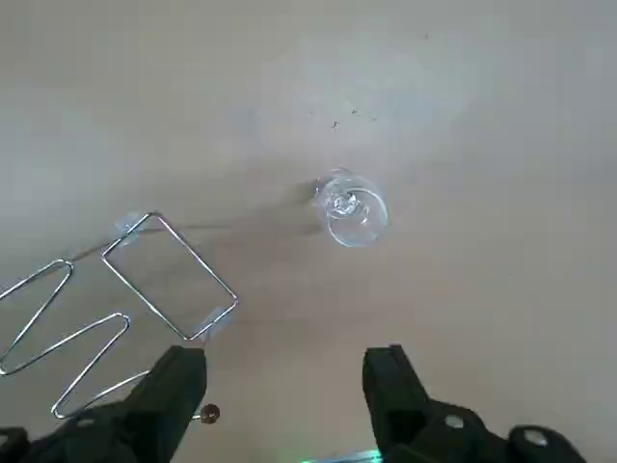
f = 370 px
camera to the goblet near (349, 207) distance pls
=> I'd estimate 57.7 cm.
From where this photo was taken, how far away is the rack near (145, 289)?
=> It's 59.8 cm away.
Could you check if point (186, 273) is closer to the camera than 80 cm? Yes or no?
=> yes
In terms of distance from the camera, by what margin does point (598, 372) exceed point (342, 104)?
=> It's 13.3 cm deeper.
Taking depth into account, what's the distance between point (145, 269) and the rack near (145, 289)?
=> Straight line: 3.5 cm.
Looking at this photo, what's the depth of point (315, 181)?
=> Approximately 56.6 cm.
